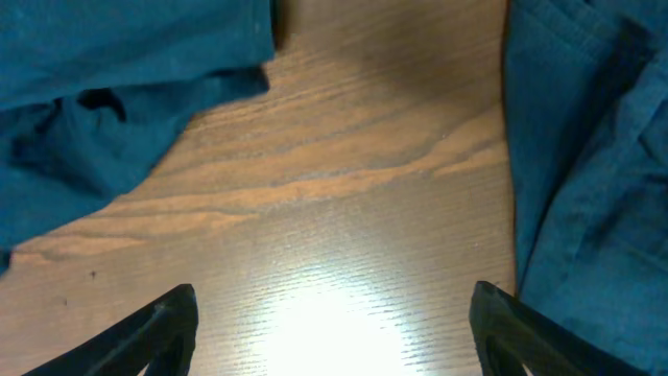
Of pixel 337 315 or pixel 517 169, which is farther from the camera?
pixel 337 315

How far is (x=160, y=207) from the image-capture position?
0.935 feet

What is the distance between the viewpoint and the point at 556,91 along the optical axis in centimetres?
22.5

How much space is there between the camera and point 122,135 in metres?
0.27

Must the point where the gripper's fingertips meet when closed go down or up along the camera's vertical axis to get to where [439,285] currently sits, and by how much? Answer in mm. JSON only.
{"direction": "down", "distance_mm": 39}

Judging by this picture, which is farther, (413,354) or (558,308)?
(413,354)

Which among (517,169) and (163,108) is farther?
(163,108)

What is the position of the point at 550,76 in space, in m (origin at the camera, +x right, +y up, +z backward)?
(0.148, 0.074, -0.226)

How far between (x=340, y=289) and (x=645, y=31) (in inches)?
10.53

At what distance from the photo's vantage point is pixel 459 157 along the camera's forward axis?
0.25 meters

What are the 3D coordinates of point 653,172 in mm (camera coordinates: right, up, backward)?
(212, 9, -220)

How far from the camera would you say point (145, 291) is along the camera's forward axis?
28.7 centimetres

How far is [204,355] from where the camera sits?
0.915 ft

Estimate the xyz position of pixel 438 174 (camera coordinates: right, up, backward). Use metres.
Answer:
(0.080, 0.008, -0.250)

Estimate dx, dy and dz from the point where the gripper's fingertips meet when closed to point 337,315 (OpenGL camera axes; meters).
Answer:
(0.006, -0.065, -0.167)

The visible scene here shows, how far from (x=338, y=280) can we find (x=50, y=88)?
0.27 meters

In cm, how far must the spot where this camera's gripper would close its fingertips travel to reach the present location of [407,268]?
17.1

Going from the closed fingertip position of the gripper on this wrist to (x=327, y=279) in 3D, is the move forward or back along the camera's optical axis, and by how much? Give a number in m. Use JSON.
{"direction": "forward", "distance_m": 0.168}

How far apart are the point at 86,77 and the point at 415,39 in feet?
0.83

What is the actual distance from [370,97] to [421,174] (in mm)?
70

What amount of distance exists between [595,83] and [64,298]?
451mm

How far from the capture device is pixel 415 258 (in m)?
0.25

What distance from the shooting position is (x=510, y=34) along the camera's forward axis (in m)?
0.23

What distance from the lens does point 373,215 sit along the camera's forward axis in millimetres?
258

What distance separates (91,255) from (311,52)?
25.8 centimetres
